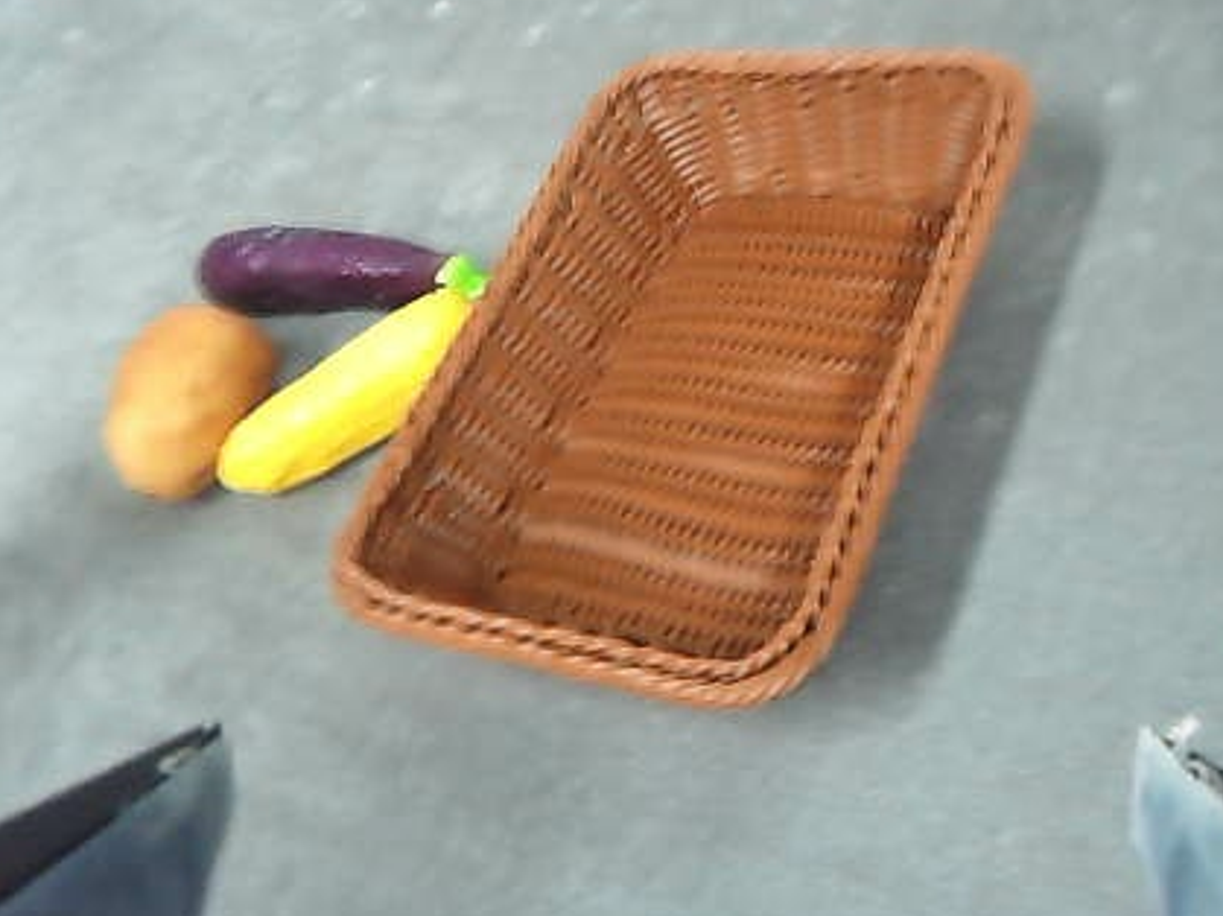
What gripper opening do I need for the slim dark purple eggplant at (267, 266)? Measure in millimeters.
37 millimeters
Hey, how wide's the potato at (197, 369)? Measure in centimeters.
6 centimeters
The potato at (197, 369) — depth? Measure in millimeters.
567 millimeters
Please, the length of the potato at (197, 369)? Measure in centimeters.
9 centimeters
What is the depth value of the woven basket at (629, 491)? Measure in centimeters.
51 centimeters
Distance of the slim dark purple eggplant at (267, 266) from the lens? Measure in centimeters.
62 centimeters
